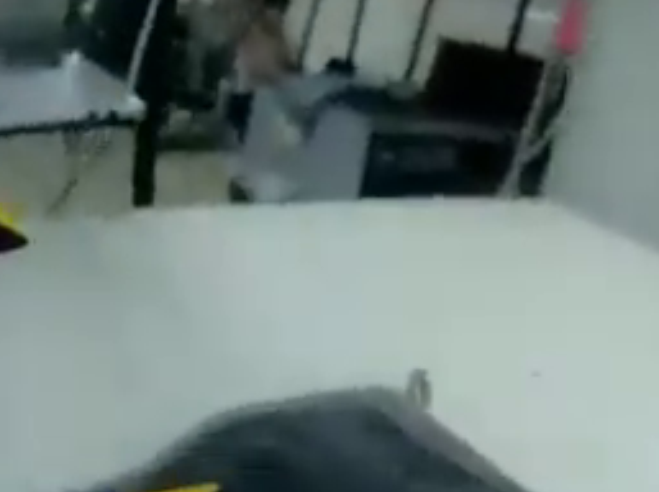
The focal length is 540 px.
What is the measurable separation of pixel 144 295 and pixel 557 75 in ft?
9.533

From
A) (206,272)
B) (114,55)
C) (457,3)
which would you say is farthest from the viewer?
(457,3)

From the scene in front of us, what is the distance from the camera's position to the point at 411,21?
4516 mm

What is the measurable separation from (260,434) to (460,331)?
0.841ft

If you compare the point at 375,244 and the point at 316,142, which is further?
the point at 316,142

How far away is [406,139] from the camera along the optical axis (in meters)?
2.436

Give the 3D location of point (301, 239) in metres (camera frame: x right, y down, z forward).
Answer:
(-0.034, -0.008, 0.656)

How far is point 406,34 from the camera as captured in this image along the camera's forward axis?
4575 millimetres

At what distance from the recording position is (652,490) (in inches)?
11.28

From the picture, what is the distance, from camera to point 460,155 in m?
2.687

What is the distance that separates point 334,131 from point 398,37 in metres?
2.701

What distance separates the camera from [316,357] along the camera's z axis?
0.419m

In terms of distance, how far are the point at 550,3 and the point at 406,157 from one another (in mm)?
1960

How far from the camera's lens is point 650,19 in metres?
2.272

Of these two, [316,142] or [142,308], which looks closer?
[142,308]

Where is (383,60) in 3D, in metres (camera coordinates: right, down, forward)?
(0.425, -1.710, 4.839)

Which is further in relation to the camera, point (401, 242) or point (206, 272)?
point (401, 242)

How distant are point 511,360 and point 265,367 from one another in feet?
0.691

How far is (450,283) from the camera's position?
0.593 meters

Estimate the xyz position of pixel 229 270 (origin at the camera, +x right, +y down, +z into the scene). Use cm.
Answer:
(-10.3, 2.4, 54.8)

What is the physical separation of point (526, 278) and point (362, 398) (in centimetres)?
38.2

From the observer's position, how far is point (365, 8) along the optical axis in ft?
16.468

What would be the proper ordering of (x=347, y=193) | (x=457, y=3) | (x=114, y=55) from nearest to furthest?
1. (x=114, y=55)
2. (x=347, y=193)
3. (x=457, y=3)
